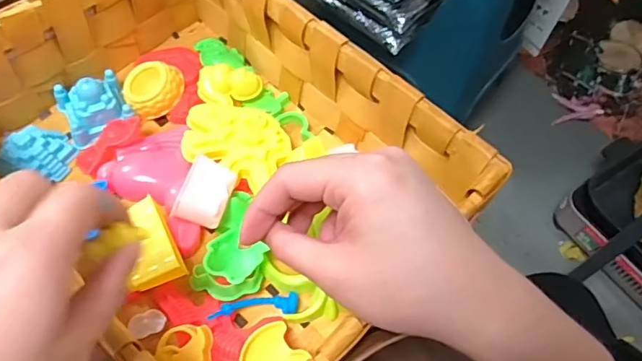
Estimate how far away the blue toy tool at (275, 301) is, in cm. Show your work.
Edge pixels: (211, 314), (298, 308)
Real size across the line of sight ≈ 5.8 cm
Apparent size = √((298 − 211)² + (314 − 308)²) = 87 px
Focal length ≈ 510 px
Depth = focal length × real size ÷ apparent size = 510 × 5.8 ÷ 87 = 34.0 cm
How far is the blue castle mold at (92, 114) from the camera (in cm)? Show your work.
Edge pixels: (57, 84), (85, 147)
Real size across the line of sight ≈ 5.4 cm
Apparent size = √((85 − 57)² + (147 − 84)²) = 69 px
Depth = focal length × real size ÷ apparent size = 510 × 5.4 ÷ 69 = 39.9 cm
